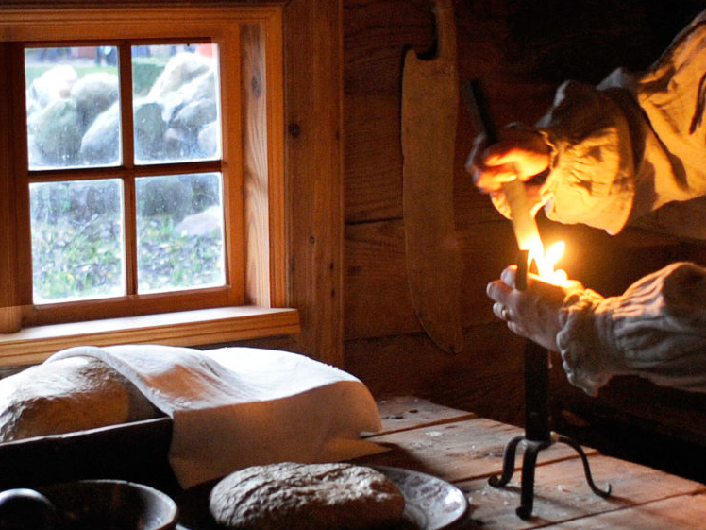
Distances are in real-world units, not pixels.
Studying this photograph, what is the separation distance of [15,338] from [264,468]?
717 mm

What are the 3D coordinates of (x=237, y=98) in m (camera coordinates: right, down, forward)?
(-0.23, -0.34, 2.69)

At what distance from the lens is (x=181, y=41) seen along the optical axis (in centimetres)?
261

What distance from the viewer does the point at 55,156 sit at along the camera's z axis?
251 cm

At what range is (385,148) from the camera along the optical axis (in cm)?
275

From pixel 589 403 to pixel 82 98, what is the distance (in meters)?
1.29

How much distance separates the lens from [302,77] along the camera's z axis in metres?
2.60

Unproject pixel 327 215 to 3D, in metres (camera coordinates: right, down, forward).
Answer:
(-0.05, -0.10, 2.68)

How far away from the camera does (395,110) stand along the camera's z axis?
2.75 metres

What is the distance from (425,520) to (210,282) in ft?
3.12

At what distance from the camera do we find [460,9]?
2.78 meters

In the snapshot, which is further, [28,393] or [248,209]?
[248,209]

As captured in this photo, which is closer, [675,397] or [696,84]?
[696,84]

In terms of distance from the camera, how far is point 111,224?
2.59m

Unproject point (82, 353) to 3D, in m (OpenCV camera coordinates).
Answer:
(-0.44, 0.14, 2.13)

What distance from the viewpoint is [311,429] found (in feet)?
7.25

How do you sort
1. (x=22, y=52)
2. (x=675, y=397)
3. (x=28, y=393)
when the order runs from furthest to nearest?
(x=675, y=397), (x=22, y=52), (x=28, y=393)

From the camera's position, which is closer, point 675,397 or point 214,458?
point 214,458

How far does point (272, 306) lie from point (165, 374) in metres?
0.58

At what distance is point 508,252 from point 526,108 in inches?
12.4

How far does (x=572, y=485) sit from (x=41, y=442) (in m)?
0.85

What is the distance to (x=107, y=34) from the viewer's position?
8.16 feet

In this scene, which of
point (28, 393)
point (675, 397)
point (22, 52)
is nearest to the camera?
point (28, 393)
